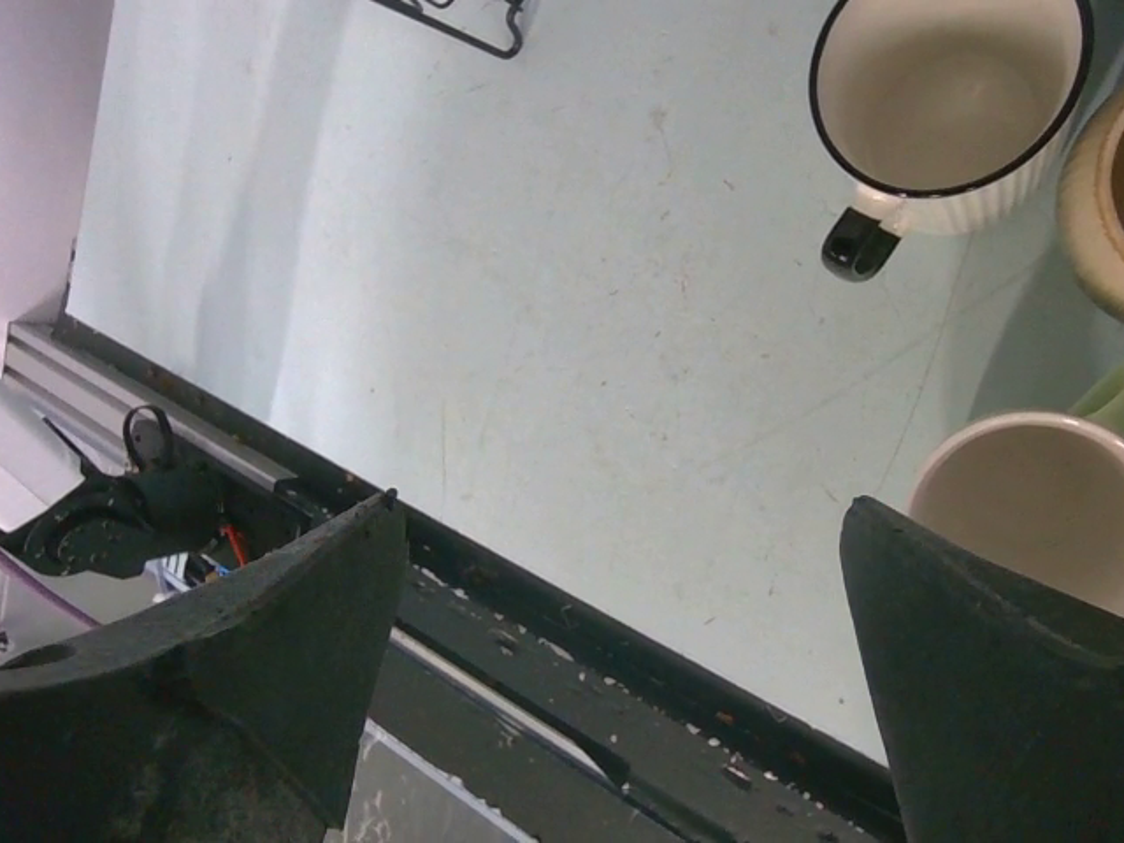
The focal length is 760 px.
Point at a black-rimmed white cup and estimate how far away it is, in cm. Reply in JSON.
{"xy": [949, 106], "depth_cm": 33.2}
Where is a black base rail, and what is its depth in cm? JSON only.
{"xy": [617, 668], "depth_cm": 43.1}
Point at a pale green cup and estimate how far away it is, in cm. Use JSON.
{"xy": [1049, 510], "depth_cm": 32.1}
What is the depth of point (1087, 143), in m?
0.255
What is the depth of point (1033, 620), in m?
0.085
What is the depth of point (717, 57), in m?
0.384
